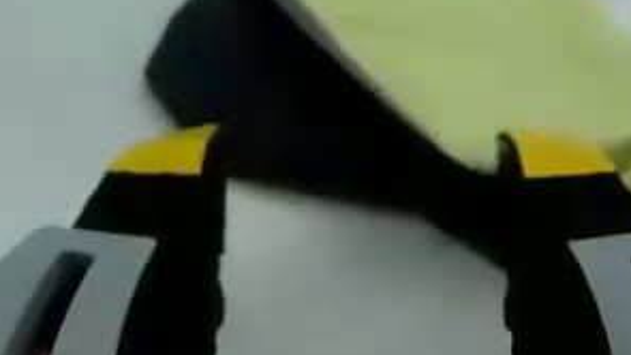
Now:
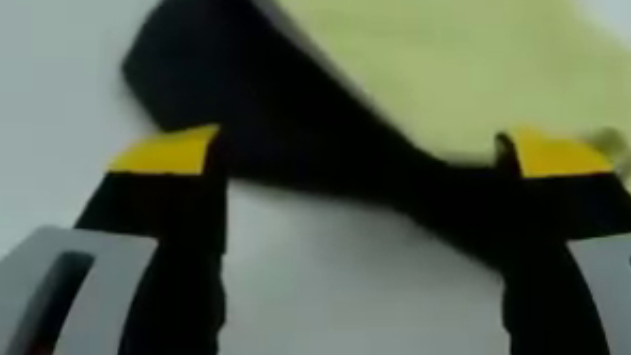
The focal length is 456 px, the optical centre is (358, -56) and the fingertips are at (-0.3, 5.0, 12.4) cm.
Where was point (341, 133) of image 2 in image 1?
[363, 137]
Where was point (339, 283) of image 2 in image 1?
[355, 287]
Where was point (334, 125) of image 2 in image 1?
[357, 128]
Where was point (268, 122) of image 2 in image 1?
[289, 125]
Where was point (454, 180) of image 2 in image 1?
[477, 186]
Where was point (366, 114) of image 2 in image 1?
[393, 119]
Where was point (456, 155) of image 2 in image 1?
[482, 162]
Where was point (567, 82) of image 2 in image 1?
[589, 86]
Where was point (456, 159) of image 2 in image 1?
[483, 166]
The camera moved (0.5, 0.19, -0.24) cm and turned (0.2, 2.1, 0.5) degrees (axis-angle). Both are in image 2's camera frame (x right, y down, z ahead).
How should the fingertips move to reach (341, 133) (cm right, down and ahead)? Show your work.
Match in image 1: (363, 137)
Lens distortion: small
Corrected for the turn = (363, 137) rotated by (-0.2, -2.1, -0.5) degrees = (348, 139)
Shift in x = 348 - 341 = 7 px, too small to triangulate
Depth by eye ≈ 19.7 cm
Right of the camera ≈ -0.8 cm
Down from the camera ≈ 8.7 cm
From the fingertips = (right, down, depth) - fingertips = (-0.8, 8.7, 19.7) - (-0.3, 5.0, 12.4) = (-0.5, 3.7, 7.3) cm
Would closing now pinch that exact spot? no
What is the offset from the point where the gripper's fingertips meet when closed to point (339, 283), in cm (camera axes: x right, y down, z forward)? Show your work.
Match in image 1: (355, 287)
Lens distortion: too large to triangulate
Depth by eye ≈ 13.9 cm
Right of the camera ≈ -0.7 cm
Down from the camera ≈ 13.0 cm
From the fingertips = (right, down, depth) - fingertips = (-0.7, 13.0, 13.9) - (-0.3, 5.0, 12.4) = (-0.4, 8.0, 1.5) cm
Would closing now pinch that exact spot? no
